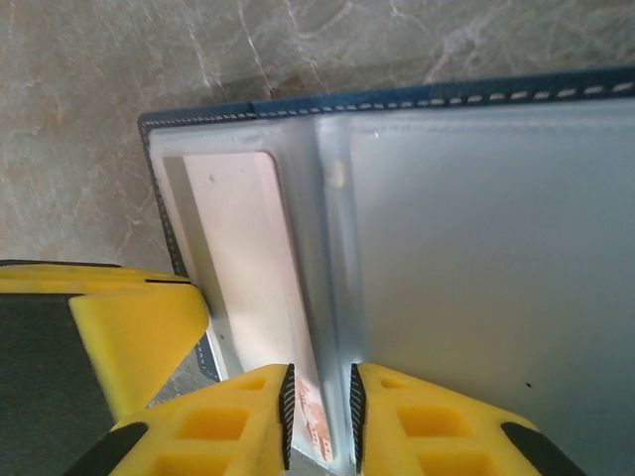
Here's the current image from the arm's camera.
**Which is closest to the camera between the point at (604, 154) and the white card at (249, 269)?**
The point at (604, 154).

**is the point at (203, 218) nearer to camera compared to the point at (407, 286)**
No.

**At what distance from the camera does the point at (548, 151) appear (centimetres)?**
Approx. 5.9 cm.

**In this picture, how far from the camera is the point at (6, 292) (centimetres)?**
Approx. 9.5 cm.

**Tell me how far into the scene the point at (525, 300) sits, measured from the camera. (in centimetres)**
Approx. 6.8 cm.

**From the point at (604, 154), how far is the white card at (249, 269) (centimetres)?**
Approx. 8.0 cm.

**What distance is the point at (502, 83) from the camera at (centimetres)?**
Approx. 6.3 cm.

